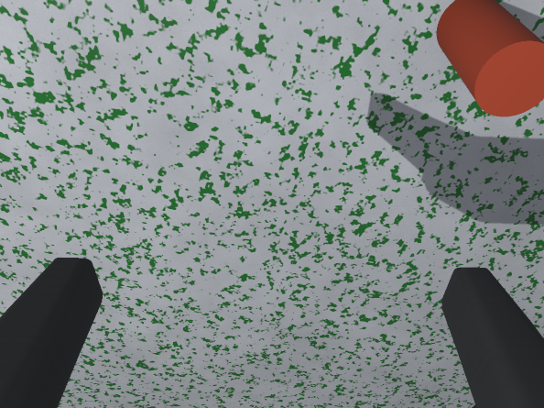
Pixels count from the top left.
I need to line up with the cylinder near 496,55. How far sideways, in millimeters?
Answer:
right by 83
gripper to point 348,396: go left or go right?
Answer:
right
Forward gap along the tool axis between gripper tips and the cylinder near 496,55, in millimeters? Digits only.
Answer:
106
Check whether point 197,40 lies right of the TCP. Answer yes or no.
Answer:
no
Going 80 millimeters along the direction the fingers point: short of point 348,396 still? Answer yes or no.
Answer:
yes
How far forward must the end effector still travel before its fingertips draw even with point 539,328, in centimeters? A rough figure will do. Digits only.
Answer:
17
